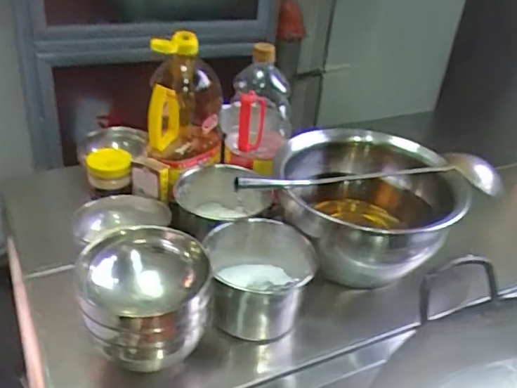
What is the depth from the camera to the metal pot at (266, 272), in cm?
74.2
